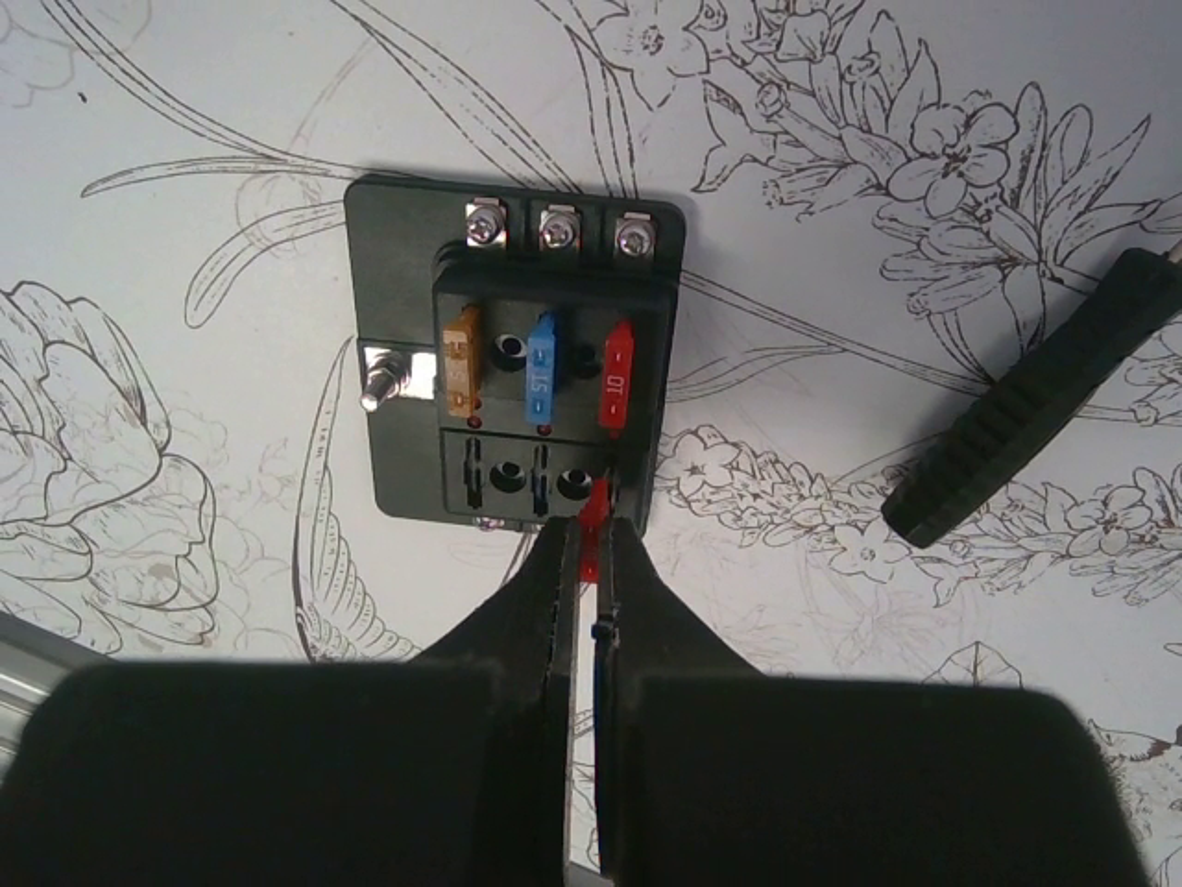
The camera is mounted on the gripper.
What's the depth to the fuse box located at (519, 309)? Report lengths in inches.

About 5.7 inches from the camera.

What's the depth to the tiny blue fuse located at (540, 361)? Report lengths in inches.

About 5.7 inches from the camera.

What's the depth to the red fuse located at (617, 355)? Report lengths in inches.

About 5.6 inches from the camera.

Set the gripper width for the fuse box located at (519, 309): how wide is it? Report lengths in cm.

Best guess: 7.0 centimetres.

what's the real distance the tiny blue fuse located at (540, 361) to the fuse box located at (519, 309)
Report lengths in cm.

It comes to 1.1 centimetres.

